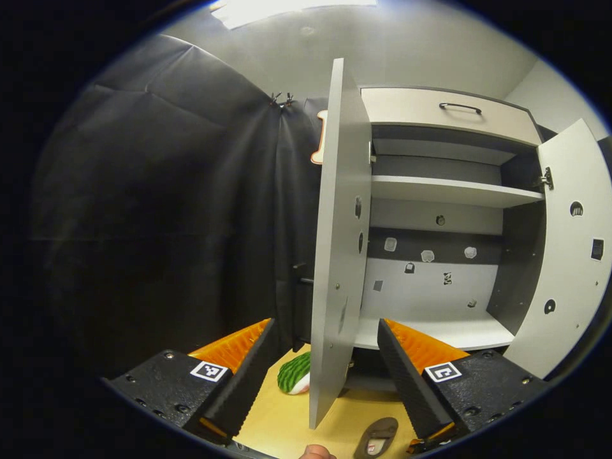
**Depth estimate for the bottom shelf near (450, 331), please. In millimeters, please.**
384mm.

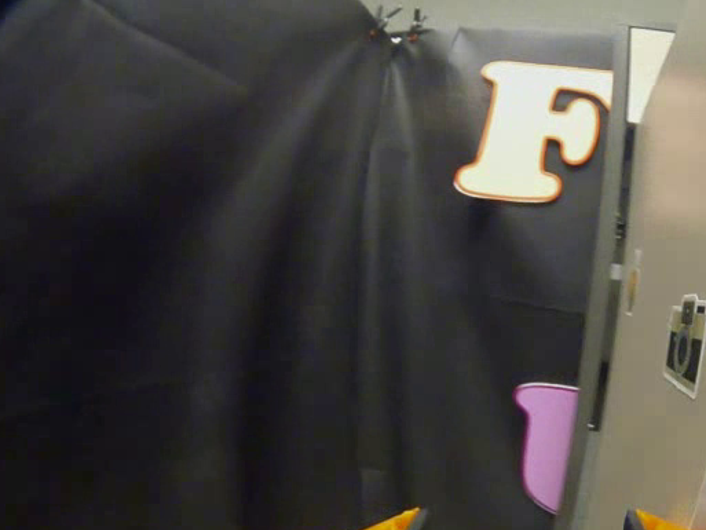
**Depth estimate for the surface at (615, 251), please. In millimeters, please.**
295mm.

